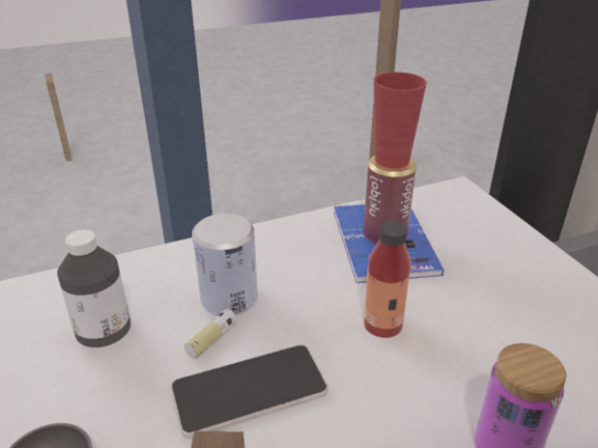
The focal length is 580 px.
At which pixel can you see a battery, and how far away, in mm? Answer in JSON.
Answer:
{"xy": [210, 333], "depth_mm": 679}

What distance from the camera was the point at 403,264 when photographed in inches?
25.34

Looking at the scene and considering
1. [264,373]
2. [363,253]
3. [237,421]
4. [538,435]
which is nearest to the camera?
[538,435]

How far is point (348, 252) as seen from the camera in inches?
32.80

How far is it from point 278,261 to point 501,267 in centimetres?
31.5

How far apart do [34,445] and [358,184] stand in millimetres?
2306

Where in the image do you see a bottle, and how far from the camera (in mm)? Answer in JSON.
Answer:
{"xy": [387, 282], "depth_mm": 650}

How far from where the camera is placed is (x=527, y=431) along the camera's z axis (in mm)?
507

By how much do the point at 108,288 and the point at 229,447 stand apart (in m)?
0.24

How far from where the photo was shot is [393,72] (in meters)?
0.76

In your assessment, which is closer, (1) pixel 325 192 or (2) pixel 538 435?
(2) pixel 538 435

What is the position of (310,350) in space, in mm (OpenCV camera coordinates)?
(14, 149, 681)

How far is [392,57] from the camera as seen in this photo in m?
2.50

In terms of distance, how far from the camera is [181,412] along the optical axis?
0.60m

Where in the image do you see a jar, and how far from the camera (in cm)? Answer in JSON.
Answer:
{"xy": [520, 405], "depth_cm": 49.5}

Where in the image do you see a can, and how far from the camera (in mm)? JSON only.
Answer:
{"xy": [225, 263], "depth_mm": 681}

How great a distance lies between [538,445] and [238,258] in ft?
1.21

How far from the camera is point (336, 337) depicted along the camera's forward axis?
2.294ft

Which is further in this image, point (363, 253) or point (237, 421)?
point (363, 253)

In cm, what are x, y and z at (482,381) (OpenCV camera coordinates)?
(20.4, 17.6, 64.1)

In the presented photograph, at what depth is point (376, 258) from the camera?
64.8 cm
